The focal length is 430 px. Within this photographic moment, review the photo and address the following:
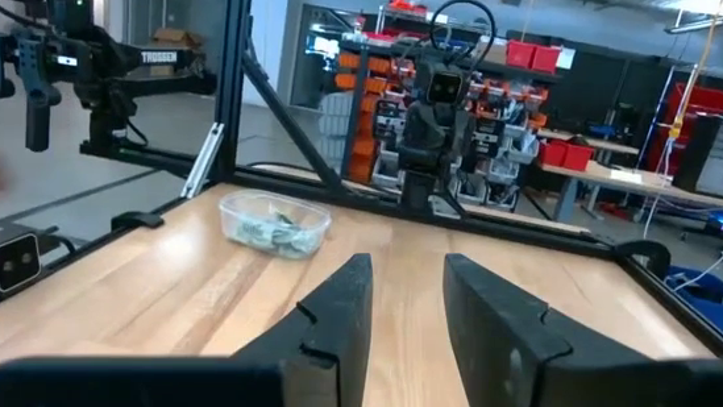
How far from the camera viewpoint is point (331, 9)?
463.8cm

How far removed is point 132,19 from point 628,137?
546.3 cm

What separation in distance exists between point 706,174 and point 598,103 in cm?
245.3

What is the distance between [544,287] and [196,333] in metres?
0.452

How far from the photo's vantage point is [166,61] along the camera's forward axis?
2.490ft

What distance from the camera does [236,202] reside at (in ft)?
2.058

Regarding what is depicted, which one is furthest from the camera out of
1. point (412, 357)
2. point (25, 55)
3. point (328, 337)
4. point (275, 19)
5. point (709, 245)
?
point (275, 19)

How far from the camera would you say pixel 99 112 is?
77.8 centimetres

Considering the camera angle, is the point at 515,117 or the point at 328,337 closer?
the point at 328,337

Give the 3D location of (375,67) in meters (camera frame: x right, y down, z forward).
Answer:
(0.088, -0.821, 2.562)

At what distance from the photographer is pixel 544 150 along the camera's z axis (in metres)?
2.190

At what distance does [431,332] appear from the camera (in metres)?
0.436

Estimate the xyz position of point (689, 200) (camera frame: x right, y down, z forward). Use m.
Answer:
(1.662, -0.013, 2.123)

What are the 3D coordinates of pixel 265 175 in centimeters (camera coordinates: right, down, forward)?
(-18.5, -5.3, 82.0)

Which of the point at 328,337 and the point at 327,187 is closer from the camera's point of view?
the point at 328,337

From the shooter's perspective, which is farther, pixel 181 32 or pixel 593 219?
pixel 181 32

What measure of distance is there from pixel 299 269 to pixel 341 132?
2281mm

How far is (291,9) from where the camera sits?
473.6cm

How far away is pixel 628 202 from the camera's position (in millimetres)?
4333

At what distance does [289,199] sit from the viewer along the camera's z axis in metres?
0.751

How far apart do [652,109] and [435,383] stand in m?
4.967

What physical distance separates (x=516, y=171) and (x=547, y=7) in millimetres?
3105

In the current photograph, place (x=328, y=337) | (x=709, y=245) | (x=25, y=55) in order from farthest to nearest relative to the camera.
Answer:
(x=709, y=245), (x=25, y=55), (x=328, y=337)
